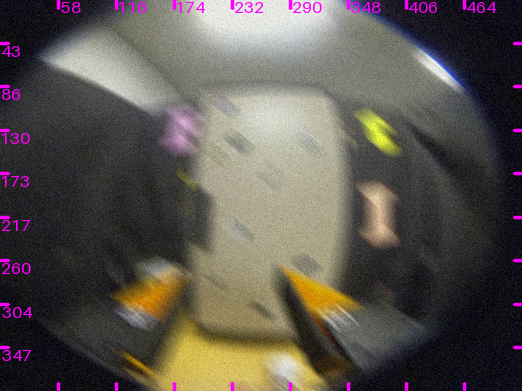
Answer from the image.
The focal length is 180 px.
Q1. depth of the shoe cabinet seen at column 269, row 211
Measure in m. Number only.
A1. 0.381

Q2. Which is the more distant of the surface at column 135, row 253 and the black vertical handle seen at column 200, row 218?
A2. surface at column 135, row 253

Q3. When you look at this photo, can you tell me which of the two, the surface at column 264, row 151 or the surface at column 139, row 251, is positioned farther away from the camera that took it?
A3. surface at column 139, row 251

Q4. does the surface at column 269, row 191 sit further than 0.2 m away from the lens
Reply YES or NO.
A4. YES

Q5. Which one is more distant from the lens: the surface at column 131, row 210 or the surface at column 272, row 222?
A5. surface at column 131, row 210

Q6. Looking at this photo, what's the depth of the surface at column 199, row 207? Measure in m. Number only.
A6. 0.362

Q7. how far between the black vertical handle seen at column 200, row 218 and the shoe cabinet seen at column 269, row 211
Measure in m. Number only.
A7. 0.147

